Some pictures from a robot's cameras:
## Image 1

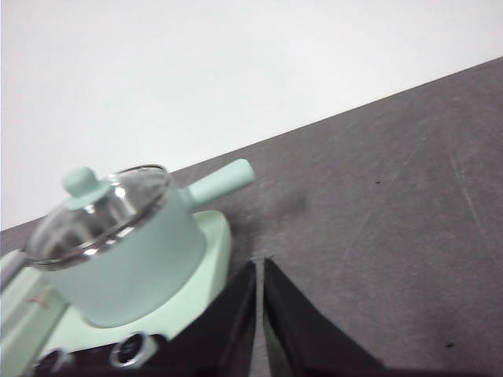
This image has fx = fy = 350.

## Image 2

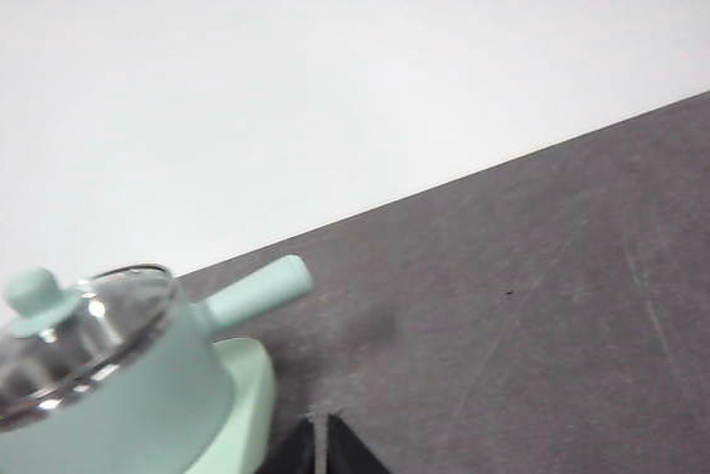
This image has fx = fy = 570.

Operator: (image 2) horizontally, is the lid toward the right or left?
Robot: left
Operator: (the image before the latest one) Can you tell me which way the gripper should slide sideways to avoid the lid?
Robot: right
